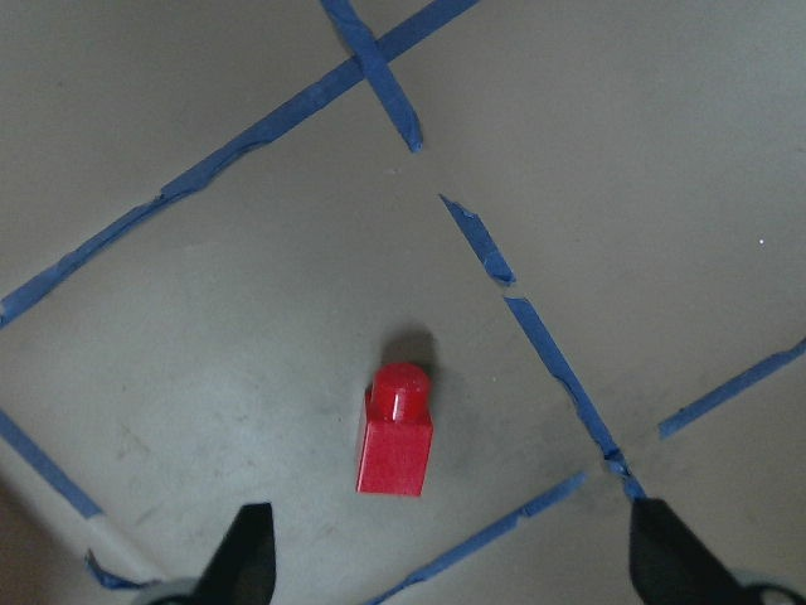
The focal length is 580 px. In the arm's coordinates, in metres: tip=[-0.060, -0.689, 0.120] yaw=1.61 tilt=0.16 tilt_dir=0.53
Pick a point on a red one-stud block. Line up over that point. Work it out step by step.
Red one-stud block: pixel (396, 419)
Spot straight below the gripper: (413, 376)
Gap right in the image ≈ -0.010 m
Gap up in the image ≈ -0.017 m
Image right, in the arm's axes = (cos(yaw), sin(yaw)) = (cos(1.61), sin(1.61)) = (-0.039, 0.999)
Image up, in the arm's axes = (-sin(yaw), cos(yaw)) = (-0.999, -0.039)
Move = gap right × image right + gap up × image up = -0.010 × (-0.039, 0.999) + (-0.017) × (-0.999, -0.039) = (0.017, -0.009) m
Goal = tip + move = (-0.060, -0.689) + (0.017, -0.009) = (-0.043, -0.698) m
Length of the move = √(0.017² + (-0.009)²) = 0.019 m
Lined up before the move (within 0.02 m)? 0.019 < 0.02, so yes
